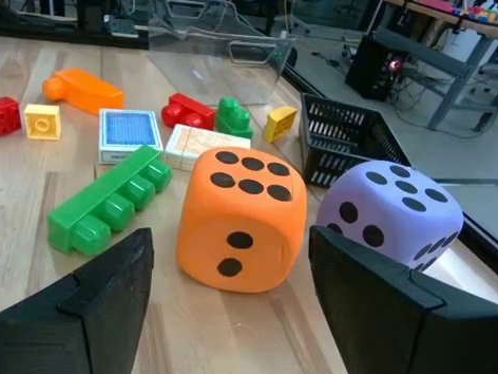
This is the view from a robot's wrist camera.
To move the purple die near (x=386, y=206) toward the frame edge it is already nearest, should the wrist yaw left or right? Format: JSON -> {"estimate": "left"}
When pixel columns are numbered from the right, which object has the smaller column index, the green block near (x=97, y=211) or the purple die near (x=386, y=206)? Format: JSON -> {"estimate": "the purple die"}
Suppose a robot must pull the green block near (x=97, y=211), not push it, so it lines up with the image centre. Which side of the green block near (x=97, y=211) should the gripper hold, left or right? Format: JSON -> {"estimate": "right"}
